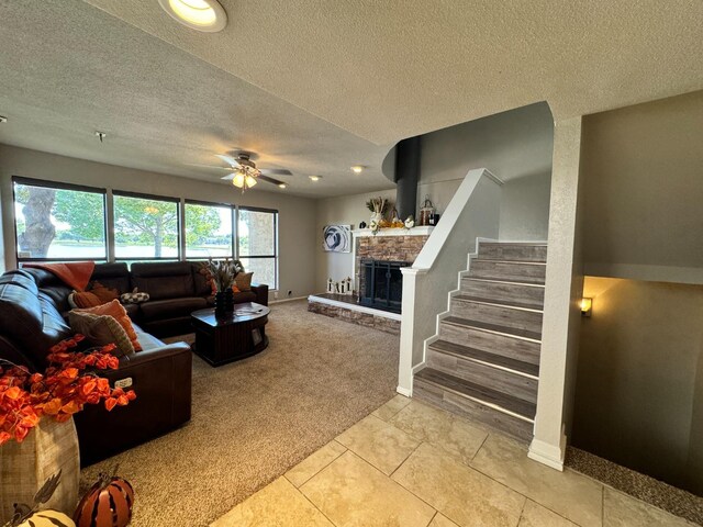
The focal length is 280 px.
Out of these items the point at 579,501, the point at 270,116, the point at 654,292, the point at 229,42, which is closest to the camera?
the point at 229,42

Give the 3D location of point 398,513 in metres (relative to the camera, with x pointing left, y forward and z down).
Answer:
(-0.24, 1.41, 1.27)

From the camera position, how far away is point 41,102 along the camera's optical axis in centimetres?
227

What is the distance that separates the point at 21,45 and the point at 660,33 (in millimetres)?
3072

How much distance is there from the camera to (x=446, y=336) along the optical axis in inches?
107

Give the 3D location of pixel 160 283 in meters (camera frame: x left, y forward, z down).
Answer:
(3.00, 4.36, 0.32)

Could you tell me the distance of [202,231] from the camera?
5277 mm

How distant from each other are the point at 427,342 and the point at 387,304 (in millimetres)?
2157

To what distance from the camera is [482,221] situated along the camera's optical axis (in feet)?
11.6

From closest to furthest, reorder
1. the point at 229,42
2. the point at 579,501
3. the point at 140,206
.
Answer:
the point at 229,42 < the point at 579,501 < the point at 140,206

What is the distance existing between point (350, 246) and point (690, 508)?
17.7 feet

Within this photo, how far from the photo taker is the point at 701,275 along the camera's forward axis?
7.29ft

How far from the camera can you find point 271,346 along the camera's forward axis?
360 centimetres

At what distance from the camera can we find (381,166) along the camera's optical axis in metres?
3.98

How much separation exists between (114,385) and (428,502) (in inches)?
76.2

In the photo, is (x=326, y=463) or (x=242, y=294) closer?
(x=326, y=463)

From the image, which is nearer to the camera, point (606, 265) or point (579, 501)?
point (579, 501)

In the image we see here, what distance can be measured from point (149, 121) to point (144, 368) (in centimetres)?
221

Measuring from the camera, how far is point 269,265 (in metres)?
6.33

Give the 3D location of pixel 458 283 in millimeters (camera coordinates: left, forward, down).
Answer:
(-1194, 3090, 227)

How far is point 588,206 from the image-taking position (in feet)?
7.38

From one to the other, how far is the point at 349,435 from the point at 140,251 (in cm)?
460

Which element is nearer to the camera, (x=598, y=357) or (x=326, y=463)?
(x=326, y=463)
